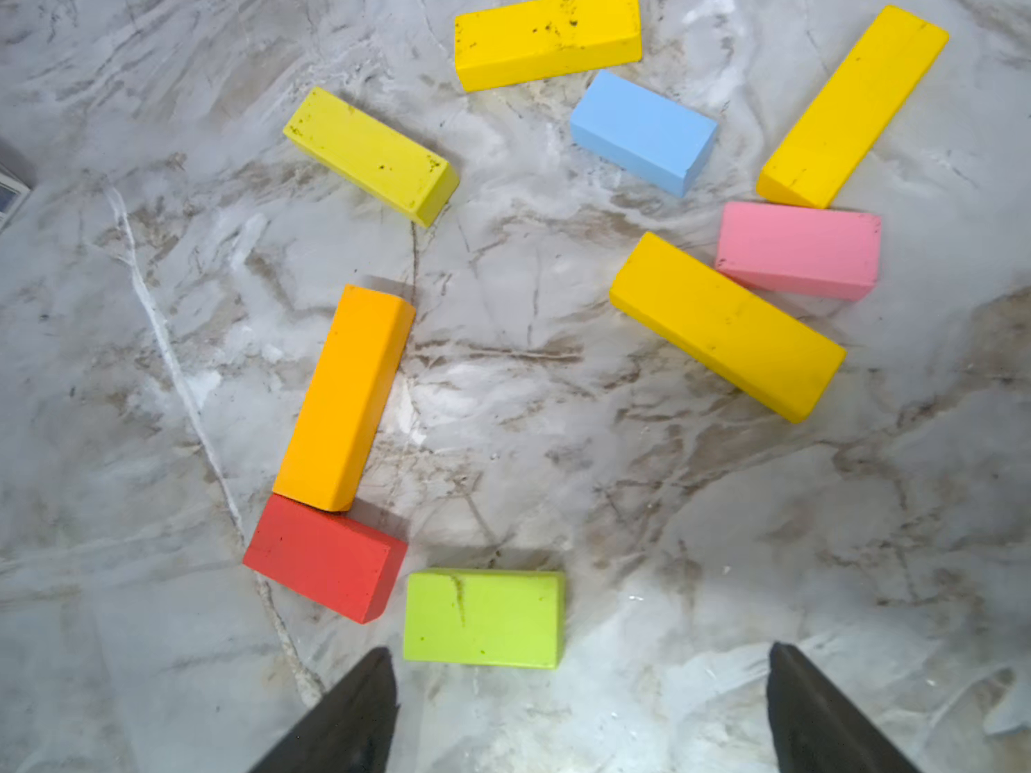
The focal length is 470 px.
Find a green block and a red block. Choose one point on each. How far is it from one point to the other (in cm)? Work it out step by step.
Green block: pixel (484, 618), depth ~ 17.6 cm
Red block: pixel (322, 556), depth ~ 18.9 cm
Gap across the image ~ 7.1 cm
Depth gap = 18.9 - 17.6 = 1.3 cm
Total distance = sqrt(gap across the image**2 + depth gap**2) = sqrt(7.1**2 + 1.3**2) = 7.2 cm
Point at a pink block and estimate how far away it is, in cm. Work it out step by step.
Location: (799, 251)
Opposite edges: (718, 243), (879, 259)
Size in pixels = sqrt((879 - 718)**2 + (259 - 243)**2) = 162 px
Real size ~ 6.0 cm
Depth = focal length * real size / size in pixels = 470 * 6.0 / 162 = 17.4 cm
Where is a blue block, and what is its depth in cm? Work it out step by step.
Location: (643, 130)
Opposite edges: (580, 99), (704, 163)
Size in pixels = sqrt((704 - 580)**2 + (163 - 99)**2) = 140 px
Real size ~ 6.3 cm
Depth = focal length * real size / size in pixels = 470 * 6.3 / 140 = 21.1 cm
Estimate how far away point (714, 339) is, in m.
0.182
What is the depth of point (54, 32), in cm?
29.1
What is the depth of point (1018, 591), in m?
0.165
